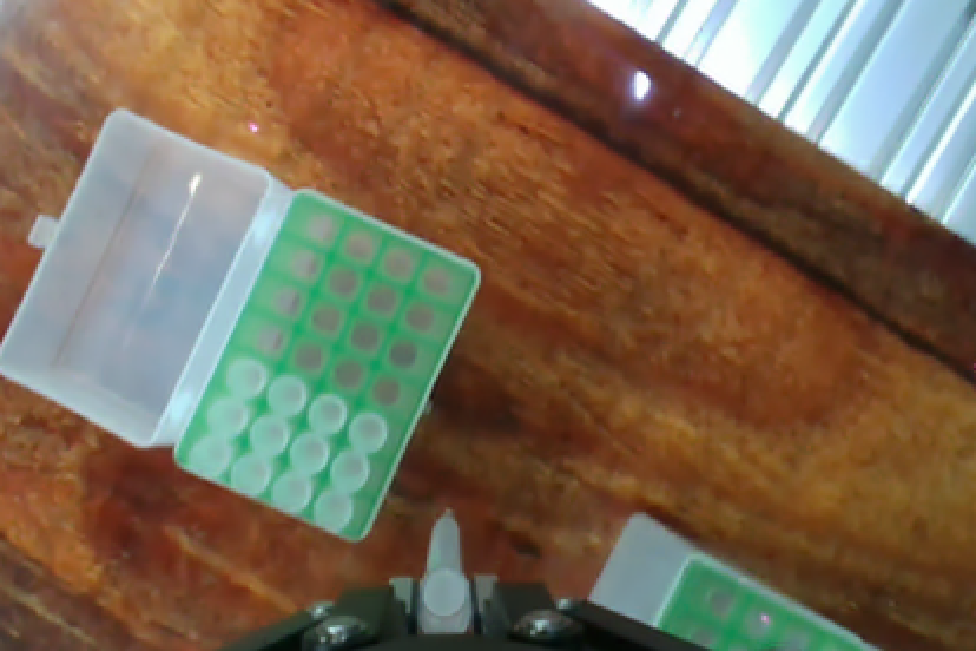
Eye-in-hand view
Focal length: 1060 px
the shorter green-topped box seen at column 236, row 324 est. width: 11.8 centimeters
